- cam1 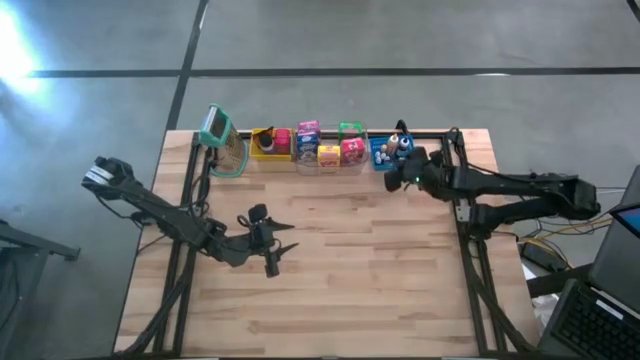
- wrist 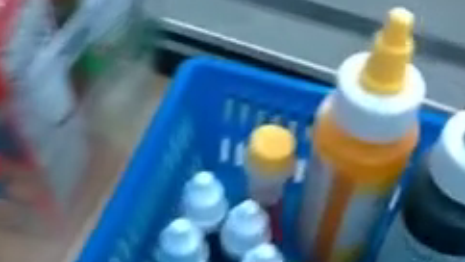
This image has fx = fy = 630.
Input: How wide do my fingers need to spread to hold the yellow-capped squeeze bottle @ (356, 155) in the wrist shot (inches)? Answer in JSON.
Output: {"value_in": 1.3}
